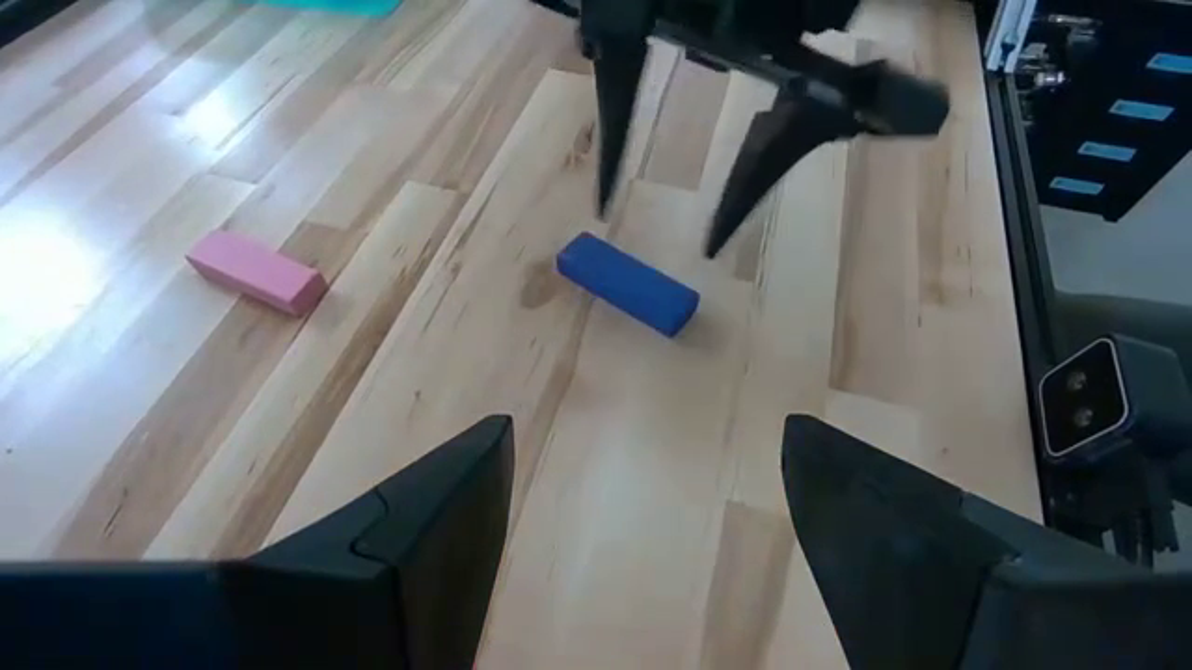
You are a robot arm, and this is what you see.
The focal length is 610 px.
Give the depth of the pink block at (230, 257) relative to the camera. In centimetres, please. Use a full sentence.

The z-distance from the camera to the pink block at (230, 257) is 32.0 centimetres.

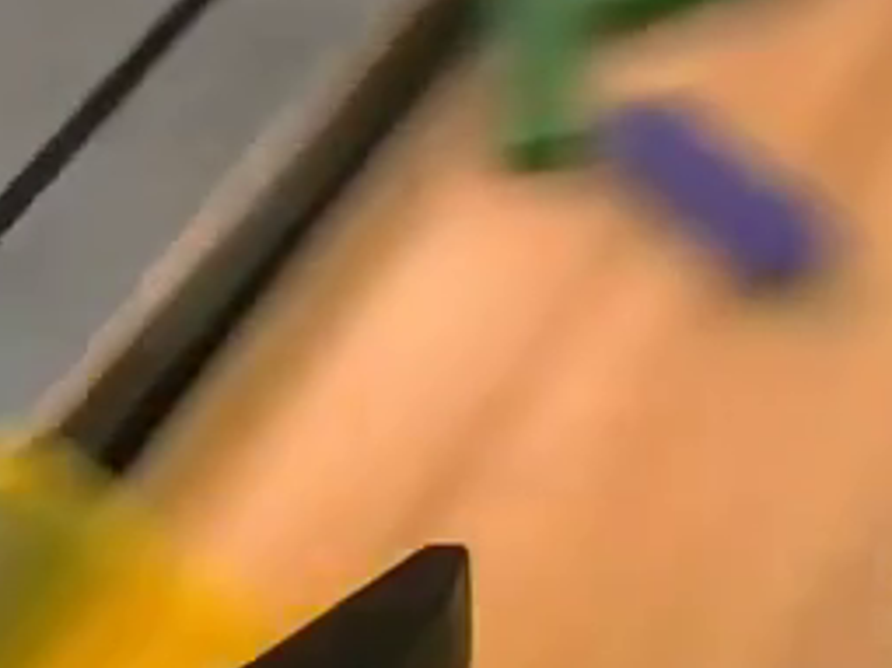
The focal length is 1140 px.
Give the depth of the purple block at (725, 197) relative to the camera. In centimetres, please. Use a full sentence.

The z-distance from the camera to the purple block at (725, 197) is 31.0 centimetres.

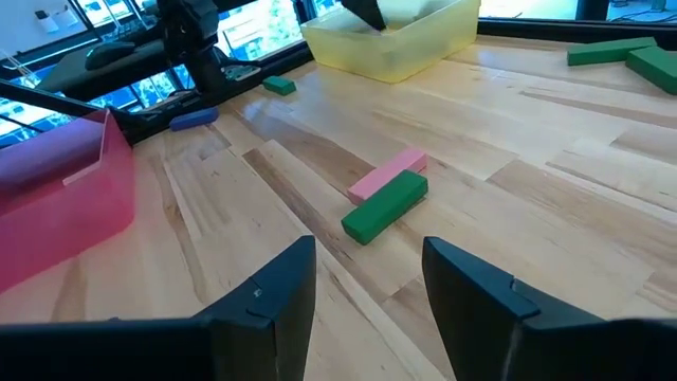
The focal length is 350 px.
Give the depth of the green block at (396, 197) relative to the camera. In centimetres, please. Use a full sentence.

The z-distance from the camera to the green block at (396, 197) is 26.6 centimetres.

